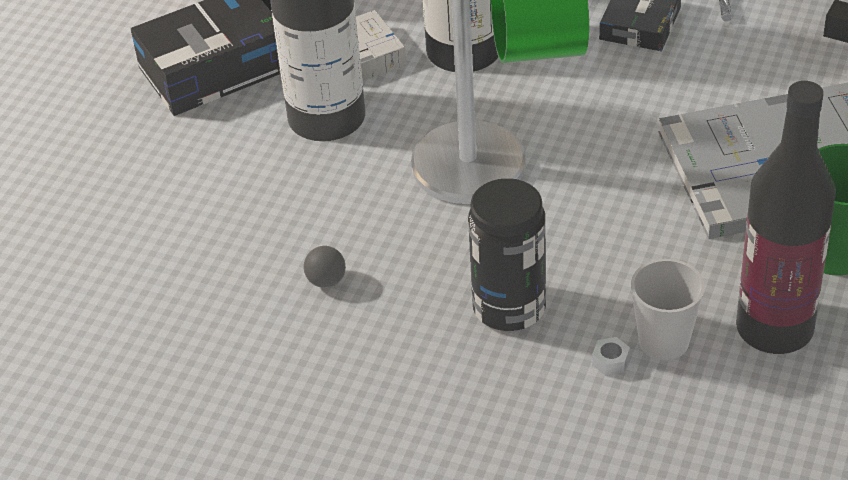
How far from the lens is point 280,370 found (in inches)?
68.40

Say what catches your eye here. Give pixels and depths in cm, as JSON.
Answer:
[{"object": "nut", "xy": [614, 349], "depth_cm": 172.4}, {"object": "jar", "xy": [507, 254], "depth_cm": 167.2}]

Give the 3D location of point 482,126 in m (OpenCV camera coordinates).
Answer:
(0.064, -0.124, 1.949)

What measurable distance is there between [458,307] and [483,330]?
0.04m

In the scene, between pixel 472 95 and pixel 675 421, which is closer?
pixel 675 421

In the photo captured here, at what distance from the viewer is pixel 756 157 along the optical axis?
1883mm

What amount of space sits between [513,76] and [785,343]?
1.617ft

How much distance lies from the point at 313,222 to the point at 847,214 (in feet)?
1.80

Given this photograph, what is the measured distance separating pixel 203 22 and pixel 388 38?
0.694 ft

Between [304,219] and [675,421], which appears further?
[304,219]

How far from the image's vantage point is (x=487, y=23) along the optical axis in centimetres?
199.7

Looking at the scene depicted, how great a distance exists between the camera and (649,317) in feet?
5.49

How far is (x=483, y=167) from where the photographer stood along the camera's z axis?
6.244 ft

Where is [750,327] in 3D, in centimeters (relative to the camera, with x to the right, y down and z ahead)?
(31.4, 8.4, 171.1)

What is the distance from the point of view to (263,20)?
2025 millimetres

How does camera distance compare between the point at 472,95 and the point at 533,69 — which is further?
the point at 533,69

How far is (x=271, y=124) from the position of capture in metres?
1.99

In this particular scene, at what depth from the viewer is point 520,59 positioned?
1.67 m
